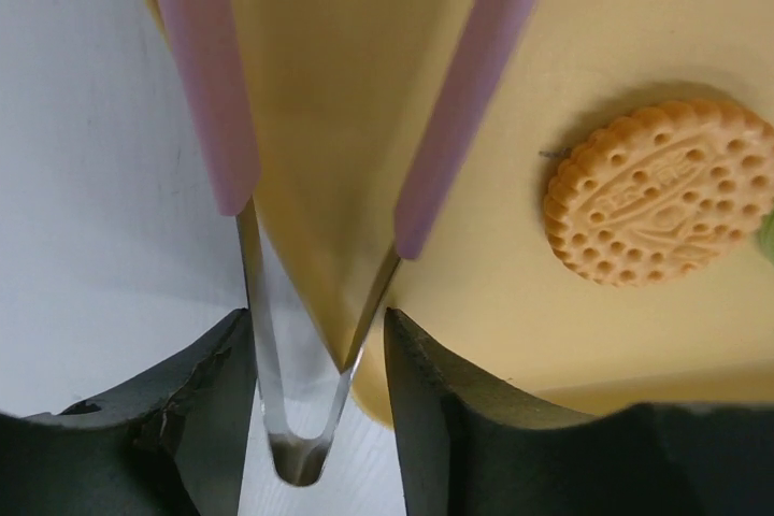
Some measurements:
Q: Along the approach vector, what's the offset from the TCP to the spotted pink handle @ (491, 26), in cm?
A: 1.7 cm
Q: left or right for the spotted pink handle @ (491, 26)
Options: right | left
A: right
